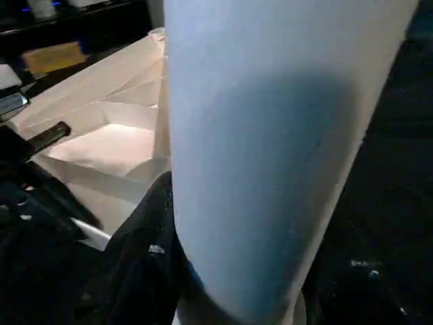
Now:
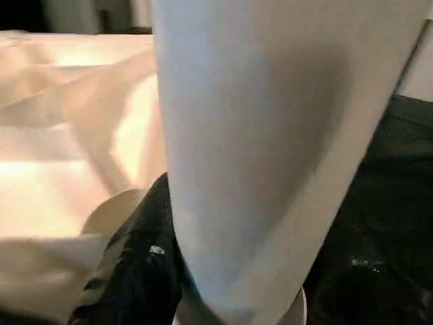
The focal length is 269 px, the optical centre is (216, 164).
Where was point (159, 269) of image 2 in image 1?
on the gripper
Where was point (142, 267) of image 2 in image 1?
on the gripper
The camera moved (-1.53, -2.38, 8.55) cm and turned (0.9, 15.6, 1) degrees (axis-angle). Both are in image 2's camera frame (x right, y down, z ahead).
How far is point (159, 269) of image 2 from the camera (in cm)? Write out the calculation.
In image 1: it moves with the camera, so can't triangulate
Depth by eye ~ 6.5 cm
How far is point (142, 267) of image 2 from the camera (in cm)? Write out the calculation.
In image 1: it moves with the camera, so can't triangulate
Depth by eye ~ 6.1 cm
